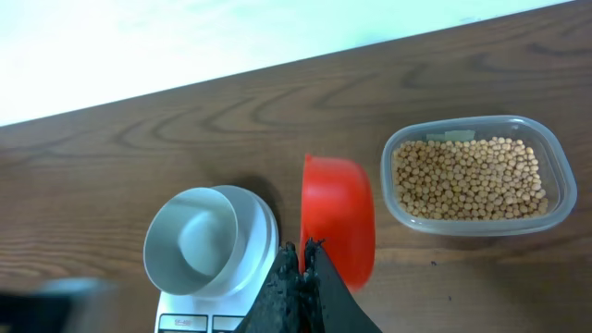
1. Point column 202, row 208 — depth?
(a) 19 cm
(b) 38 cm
(b) 38 cm
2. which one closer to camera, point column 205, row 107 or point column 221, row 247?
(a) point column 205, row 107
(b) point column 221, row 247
(b) point column 221, row 247
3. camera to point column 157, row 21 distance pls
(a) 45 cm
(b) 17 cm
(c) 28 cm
(a) 45 cm
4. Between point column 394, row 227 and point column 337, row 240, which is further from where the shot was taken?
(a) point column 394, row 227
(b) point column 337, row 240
(a) point column 394, row 227
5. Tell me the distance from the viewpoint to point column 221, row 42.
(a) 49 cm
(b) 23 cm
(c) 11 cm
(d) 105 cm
(a) 49 cm
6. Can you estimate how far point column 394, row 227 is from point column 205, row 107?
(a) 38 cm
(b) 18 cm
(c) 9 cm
(a) 38 cm
